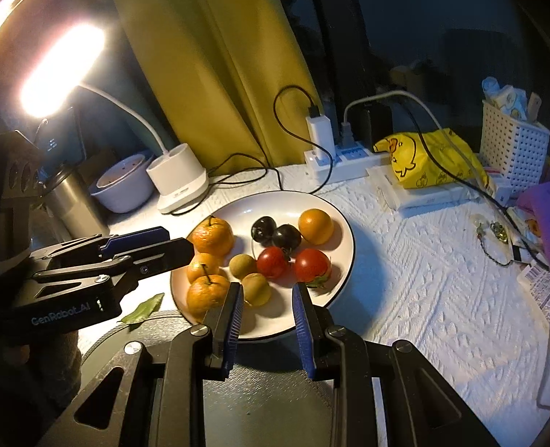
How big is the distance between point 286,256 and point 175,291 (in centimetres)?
10.7

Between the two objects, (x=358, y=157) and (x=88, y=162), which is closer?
(x=358, y=157)

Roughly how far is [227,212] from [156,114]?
26.2cm

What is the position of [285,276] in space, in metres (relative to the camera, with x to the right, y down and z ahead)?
(0.010, 0.048, 0.199)

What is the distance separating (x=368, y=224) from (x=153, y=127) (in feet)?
1.20

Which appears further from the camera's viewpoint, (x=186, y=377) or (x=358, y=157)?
(x=358, y=157)

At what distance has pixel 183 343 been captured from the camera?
0.07m

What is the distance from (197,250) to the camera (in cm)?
22.7

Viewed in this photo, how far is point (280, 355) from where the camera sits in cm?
14.7

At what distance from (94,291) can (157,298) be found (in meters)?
0.17

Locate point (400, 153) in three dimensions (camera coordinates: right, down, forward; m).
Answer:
(0.147, -0.082, 0.224)

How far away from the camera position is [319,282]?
17.0cm

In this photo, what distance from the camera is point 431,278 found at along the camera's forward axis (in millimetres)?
159

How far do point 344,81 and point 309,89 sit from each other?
8.3 cm

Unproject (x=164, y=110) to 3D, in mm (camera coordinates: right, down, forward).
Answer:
(-193, -202, 324)

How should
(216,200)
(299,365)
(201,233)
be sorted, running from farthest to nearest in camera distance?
(216,200)
(201,233)
(299,365)

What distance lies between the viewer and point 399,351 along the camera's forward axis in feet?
0.20

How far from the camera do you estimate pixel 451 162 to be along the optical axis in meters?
0.19

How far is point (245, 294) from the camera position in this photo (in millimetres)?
170

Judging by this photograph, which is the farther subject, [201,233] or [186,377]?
[201,233]

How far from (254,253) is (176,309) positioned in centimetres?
10.1

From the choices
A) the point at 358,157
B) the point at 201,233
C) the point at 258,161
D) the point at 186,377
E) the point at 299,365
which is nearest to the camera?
the point at 186,377

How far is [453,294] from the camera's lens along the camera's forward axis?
0.459 feet
